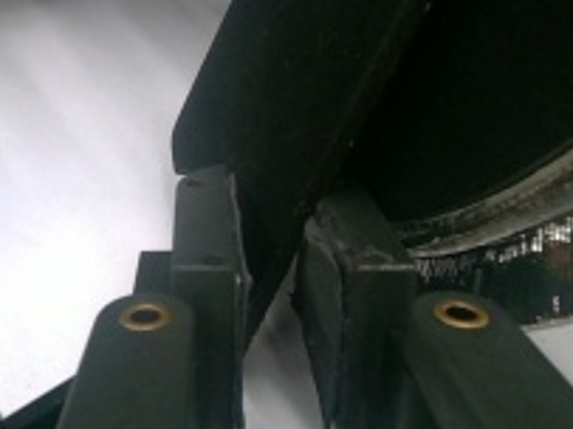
Input: is there a black stand panel here
(Y/N)
Output: Y
Input: depth of the spot at (323,393)
Answer in inches.
Output: 3.3 inches
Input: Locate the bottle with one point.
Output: Not found
